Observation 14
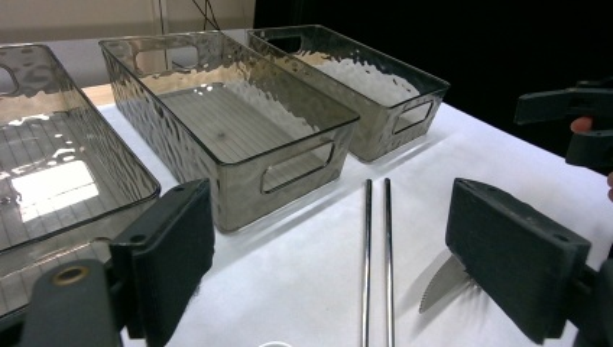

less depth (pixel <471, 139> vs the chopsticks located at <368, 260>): chopsticks located at <368, 260>
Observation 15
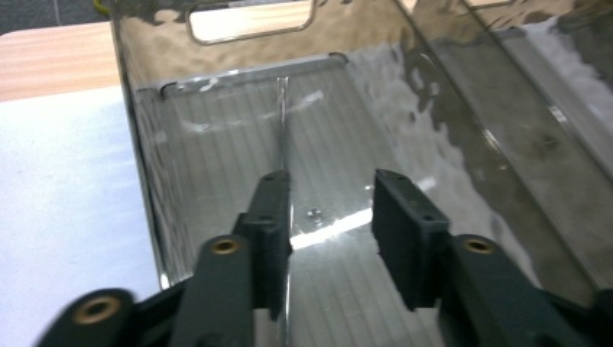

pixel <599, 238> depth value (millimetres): 156
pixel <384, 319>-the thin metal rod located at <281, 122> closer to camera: pixel <384, 319>
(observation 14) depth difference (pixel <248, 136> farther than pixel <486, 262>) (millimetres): 298
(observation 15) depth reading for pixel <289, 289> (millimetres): 176
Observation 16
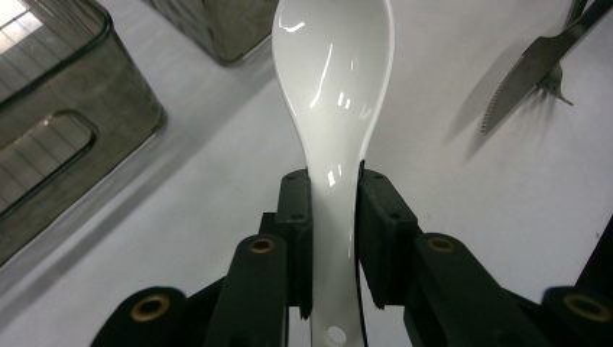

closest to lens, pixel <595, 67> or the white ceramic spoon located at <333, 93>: white ceramic spoon located at <333, 93>
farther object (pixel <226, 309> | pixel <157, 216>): pixel <157, 216>
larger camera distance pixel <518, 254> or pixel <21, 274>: pixel <518, 254>
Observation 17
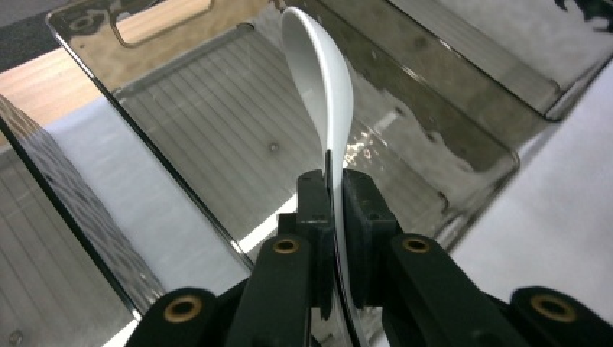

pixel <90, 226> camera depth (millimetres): 157
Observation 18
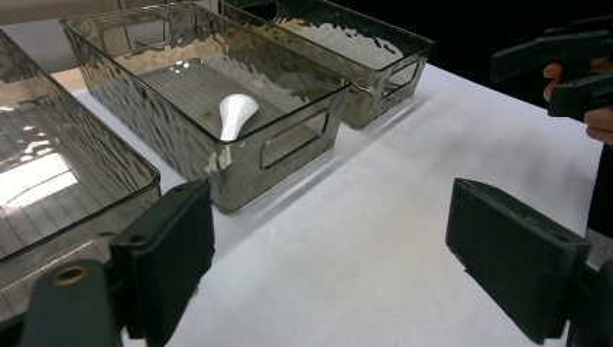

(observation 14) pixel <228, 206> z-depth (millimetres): 242
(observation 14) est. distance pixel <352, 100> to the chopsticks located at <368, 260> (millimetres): 181
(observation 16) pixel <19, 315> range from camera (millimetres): 150
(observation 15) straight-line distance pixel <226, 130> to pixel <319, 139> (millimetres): 66
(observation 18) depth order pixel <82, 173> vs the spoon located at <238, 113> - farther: spoon located at <238, 113>
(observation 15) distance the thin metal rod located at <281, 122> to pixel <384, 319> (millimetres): 143
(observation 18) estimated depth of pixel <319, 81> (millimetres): 322
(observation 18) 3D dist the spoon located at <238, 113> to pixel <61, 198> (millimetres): 171
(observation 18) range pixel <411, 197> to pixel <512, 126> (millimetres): 243
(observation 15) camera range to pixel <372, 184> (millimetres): 213
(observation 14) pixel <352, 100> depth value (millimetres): 356
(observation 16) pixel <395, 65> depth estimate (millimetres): 214
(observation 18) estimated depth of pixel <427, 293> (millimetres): 232
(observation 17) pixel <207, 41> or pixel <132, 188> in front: pixel <132, 188>
